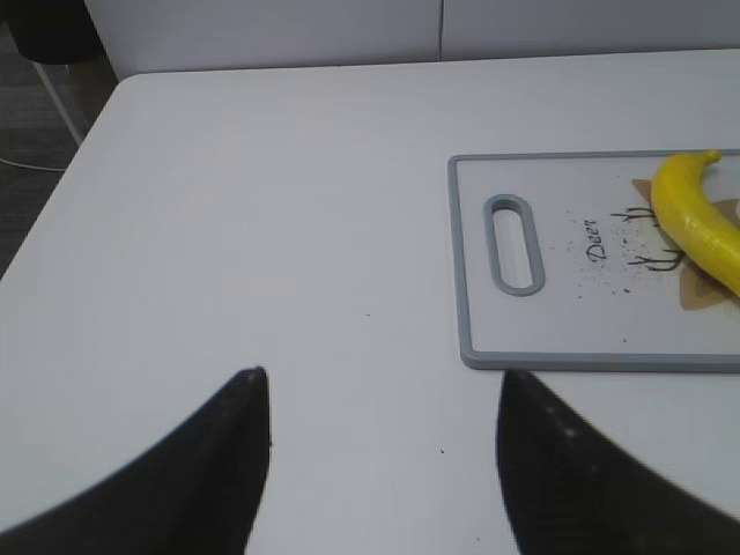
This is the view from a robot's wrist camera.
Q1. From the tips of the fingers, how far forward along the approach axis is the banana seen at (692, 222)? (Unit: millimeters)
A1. 310 mm

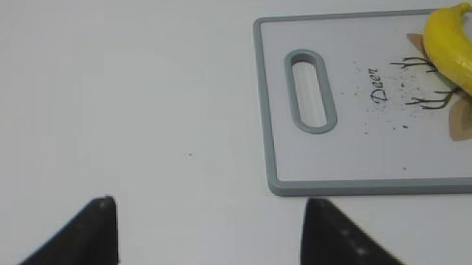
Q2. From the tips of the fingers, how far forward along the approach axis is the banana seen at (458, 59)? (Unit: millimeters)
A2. 322 mm

